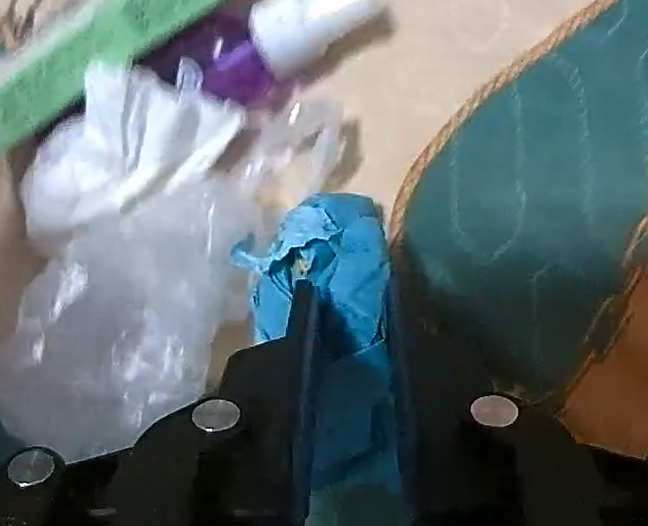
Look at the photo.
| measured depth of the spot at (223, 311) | 16.9 cm |
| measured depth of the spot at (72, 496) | 7.4 cm |
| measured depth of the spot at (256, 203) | 18.6 cm |
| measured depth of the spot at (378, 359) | 12.4 cm |
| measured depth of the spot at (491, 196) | 16.6 cm |
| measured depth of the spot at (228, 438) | 8.0 cm |
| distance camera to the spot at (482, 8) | 17.7 cm |
